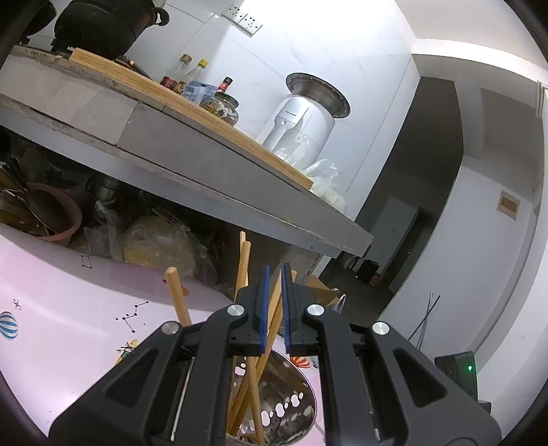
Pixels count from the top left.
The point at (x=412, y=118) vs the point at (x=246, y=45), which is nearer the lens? point at (x=246, y=45)
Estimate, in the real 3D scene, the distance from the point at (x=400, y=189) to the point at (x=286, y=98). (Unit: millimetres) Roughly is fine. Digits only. 4283
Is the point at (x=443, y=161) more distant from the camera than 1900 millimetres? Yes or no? yes
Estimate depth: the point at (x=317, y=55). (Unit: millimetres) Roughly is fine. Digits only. 809
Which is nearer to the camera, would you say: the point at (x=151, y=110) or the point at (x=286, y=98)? point at (x=151, y=110)
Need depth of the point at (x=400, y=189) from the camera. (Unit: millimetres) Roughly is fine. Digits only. 3974
